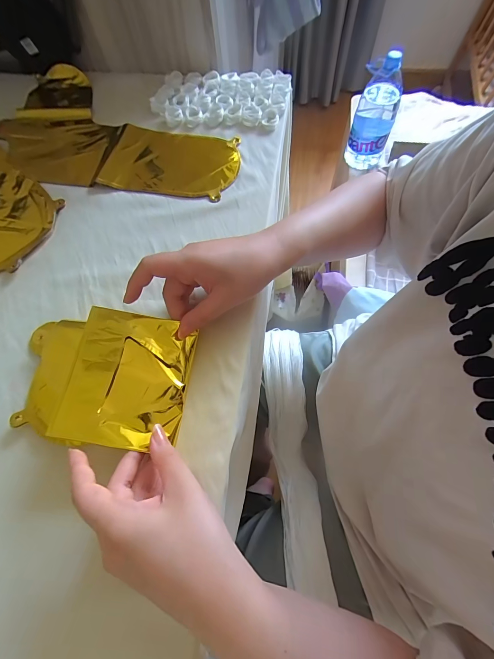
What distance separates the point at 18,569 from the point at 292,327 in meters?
0.844

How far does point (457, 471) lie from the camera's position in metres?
0.246

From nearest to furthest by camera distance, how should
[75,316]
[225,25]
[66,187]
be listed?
1. [75,316]
2. [66,187]
3. [225,25]

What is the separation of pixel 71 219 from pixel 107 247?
7.2 centimetres

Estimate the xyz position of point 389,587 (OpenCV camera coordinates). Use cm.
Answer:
(18.0, 32.7, 37.0)

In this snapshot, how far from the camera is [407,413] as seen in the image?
30.6cm

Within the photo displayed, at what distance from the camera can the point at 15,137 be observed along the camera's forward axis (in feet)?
1.482

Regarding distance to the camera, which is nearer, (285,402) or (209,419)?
(209,419)

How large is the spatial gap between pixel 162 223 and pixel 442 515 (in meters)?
0.428

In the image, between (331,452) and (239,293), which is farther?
(331,452)

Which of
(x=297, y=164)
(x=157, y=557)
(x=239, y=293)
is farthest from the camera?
(x=297, y=164)

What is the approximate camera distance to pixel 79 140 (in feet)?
1.482

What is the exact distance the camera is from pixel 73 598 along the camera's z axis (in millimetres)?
236

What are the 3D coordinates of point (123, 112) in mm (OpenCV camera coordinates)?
(-197, -345, 465)

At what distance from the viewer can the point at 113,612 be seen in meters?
0.234

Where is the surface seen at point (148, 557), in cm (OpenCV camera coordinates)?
(-6.2, 14.4, 18.4)

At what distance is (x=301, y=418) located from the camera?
19.74 inches

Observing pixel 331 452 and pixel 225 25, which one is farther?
pixel 225 25

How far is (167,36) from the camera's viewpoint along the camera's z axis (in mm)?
461

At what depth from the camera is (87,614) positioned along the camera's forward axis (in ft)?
0.757

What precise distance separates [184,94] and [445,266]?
468 mm

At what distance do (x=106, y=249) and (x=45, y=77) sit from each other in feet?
1.298

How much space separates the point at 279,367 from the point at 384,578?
0.312 m
